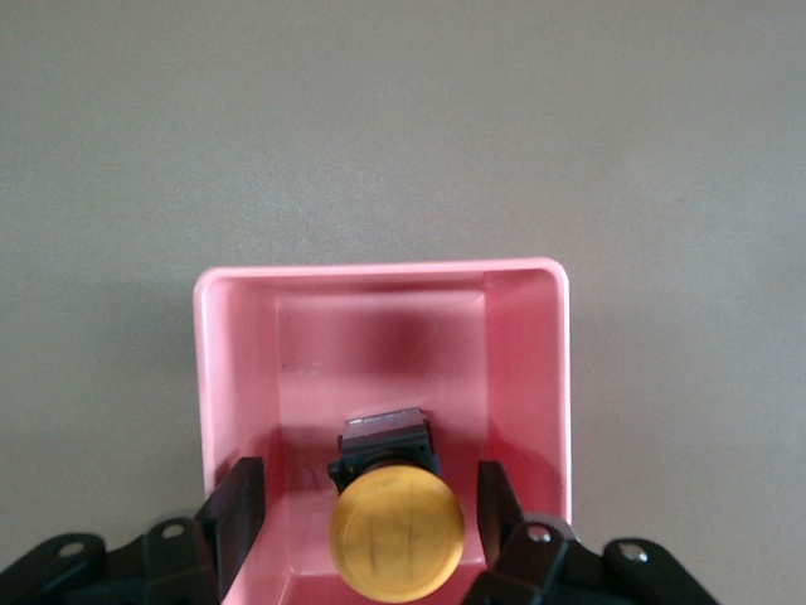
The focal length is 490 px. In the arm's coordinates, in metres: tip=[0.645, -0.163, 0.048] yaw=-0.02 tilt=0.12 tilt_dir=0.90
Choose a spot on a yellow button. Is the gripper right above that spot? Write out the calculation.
Yellow button: at (397, 530)
Going straight down, the gripper lands at: (374, 482)
Gap right in the picture ≈ 0.006 m
Gap up in the picture ≈ -0.002 m
Picture right, in the arm's axes = (cos(yaw), sin(yaw)) = (cos(-0.02), sin(-0.02)) = (1.000, -0.020)
Picture up, in the arm's axes = (-sin(yaw), cos(yaw)) = (0.020, 1.000)
Move = gap right × picture right + gap up × picture up = 0.006 × (1.000, -0.020) + (-0.002) × (0.020, 1.000) = (0.006, -0.002) m
Goal = tip + move = (0.645, -0.163) + (0.006, -0.002) = (0.651, -0.165) m
Length of the move = √(0.006² + (-0.002)²) = 0.006 m
Lined up (within 0.02 m)? 0.006 < 0.02, so yes
